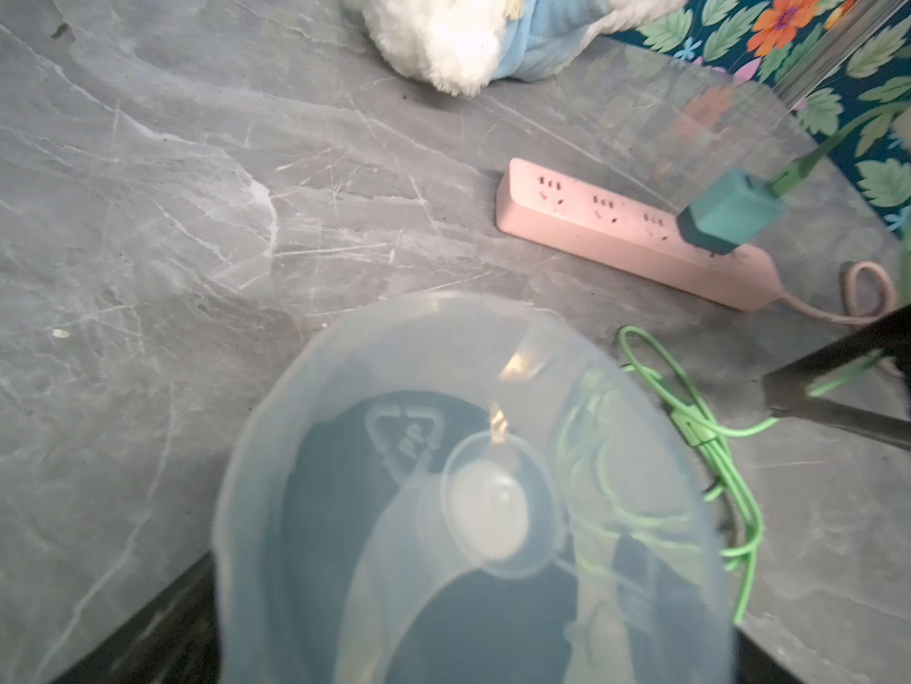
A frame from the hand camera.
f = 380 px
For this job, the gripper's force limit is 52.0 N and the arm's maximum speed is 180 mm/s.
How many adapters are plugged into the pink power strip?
One adapter
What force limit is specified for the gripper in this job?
52.0 N
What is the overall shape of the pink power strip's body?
A long rectangular bar
Move the end effector until it points at the pink power strip @ column 604, row 237 — how far in each direction, sideways and vertical, in mm?
right 118 mm and up 31 mm
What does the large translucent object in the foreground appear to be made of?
It appears to be made of translucent plastic.
